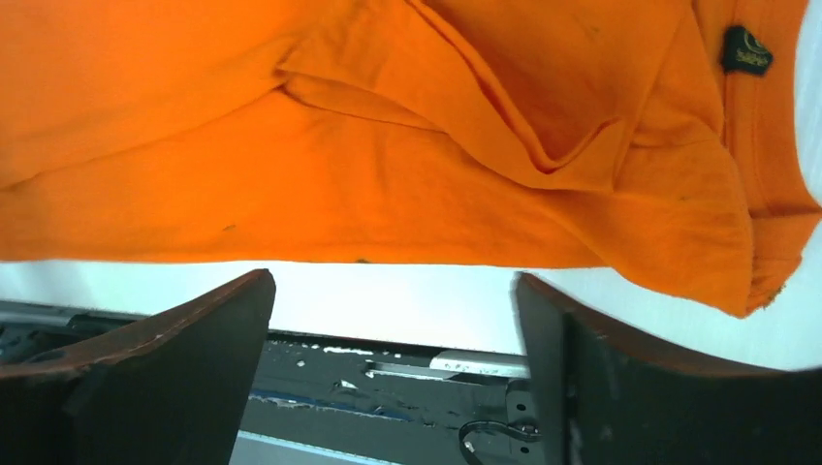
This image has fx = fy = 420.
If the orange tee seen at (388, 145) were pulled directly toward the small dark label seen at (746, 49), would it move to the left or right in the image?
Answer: right
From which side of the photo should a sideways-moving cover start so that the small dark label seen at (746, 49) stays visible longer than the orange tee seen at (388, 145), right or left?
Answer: left
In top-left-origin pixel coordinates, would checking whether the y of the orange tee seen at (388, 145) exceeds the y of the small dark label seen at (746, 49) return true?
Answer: yes
